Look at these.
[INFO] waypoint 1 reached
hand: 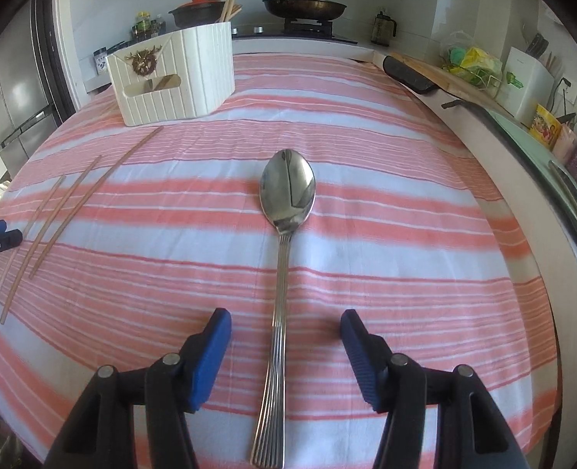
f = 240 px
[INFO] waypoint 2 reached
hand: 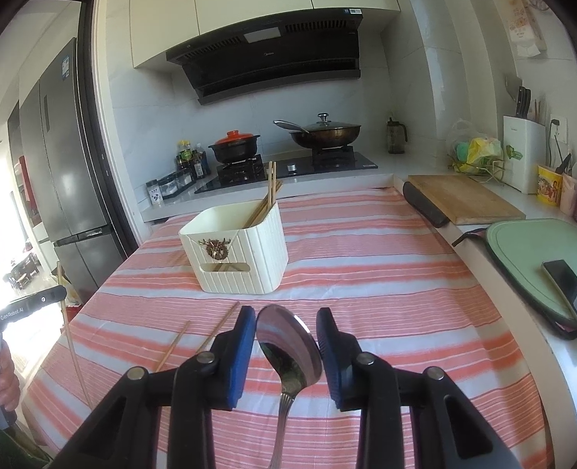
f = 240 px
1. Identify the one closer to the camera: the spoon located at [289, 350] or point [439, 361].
Looks like the spoon located at [289, 350].
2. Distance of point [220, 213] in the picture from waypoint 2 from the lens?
The camera is 477mm from point [220, 213] in the picture from waypoint 2.
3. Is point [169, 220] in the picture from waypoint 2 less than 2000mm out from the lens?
yes
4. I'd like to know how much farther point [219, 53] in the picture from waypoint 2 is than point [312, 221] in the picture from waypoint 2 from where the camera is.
That's about 259mm.
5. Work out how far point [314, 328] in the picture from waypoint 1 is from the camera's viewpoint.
Roughly 117mm from the viewpoint.
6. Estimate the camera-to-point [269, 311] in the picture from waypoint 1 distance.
About 124mm from the camera.
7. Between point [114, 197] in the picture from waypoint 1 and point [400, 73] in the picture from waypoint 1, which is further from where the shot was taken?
Point [400, 73] in the picture from waypoint 1 is farther.
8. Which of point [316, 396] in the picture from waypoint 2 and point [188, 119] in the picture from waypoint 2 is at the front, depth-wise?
Point [316, 396] in the picture from waypoint 2 is closer to the camera.
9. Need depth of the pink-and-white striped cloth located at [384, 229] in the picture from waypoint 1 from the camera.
162mm, roughly.
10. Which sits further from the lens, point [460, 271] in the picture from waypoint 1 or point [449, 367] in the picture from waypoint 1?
That would be point [460, 271] in the picture from waypoint 1.
